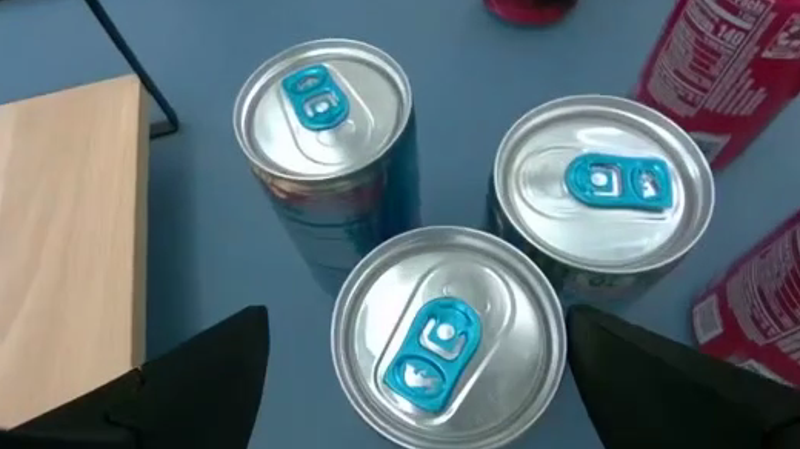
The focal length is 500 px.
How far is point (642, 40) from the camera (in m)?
0.31
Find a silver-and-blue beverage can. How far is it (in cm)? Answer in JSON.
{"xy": [323, 111], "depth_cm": 14.1}
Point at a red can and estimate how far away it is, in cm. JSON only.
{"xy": [763, 19], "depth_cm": 18.0}
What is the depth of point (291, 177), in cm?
13.5
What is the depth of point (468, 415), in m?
0.10
